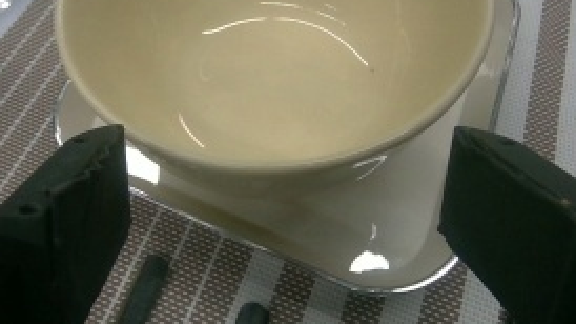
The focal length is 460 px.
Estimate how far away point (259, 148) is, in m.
0.172
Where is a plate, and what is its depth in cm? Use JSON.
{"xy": [387, 236], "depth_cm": 15.5}
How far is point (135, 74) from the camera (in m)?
0.158
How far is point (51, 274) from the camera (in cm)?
6.6
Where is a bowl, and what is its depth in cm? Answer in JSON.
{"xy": [272, 26], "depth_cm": 19.4}
